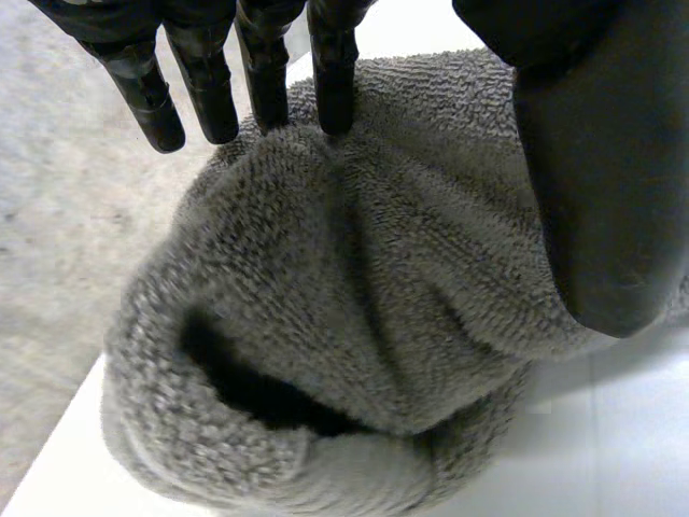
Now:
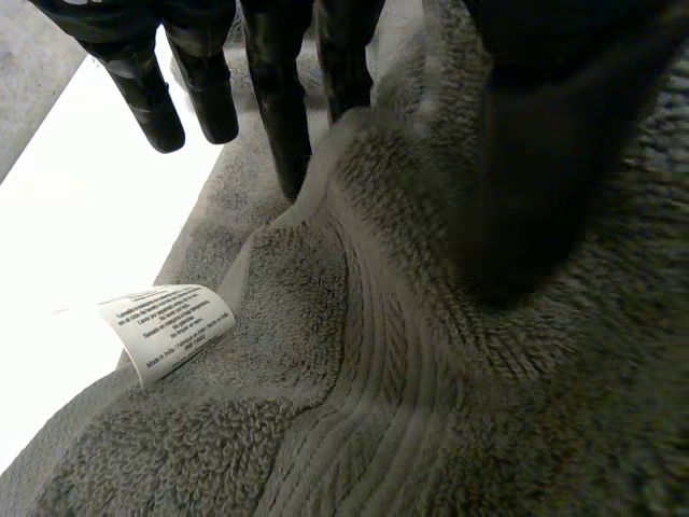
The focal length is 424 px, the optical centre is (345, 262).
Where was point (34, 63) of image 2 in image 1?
[147, 222]
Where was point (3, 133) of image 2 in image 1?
[117, 288]
